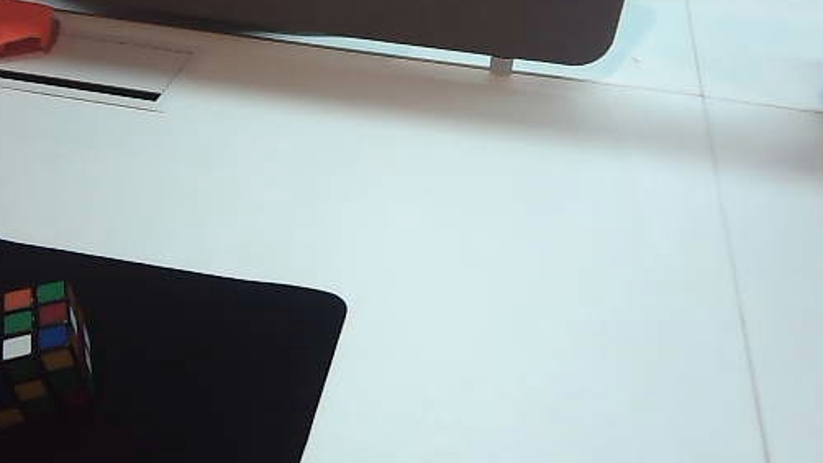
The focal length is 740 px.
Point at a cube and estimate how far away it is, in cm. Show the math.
Pixel: (28, 355)
Endpoints: (14, 290), (40, 417)
Apparent span = √((40 − 14)² + (417 − 290)²) = 130 px
Physical span ≈ 7.8 cm
Distance from the camera = focal length × physical span ÷ apparent span = 740 × 7.8 ÷ 130 = 44.4 cm
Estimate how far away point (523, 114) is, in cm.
71.7
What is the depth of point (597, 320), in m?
0.53
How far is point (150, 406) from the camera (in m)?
0.47
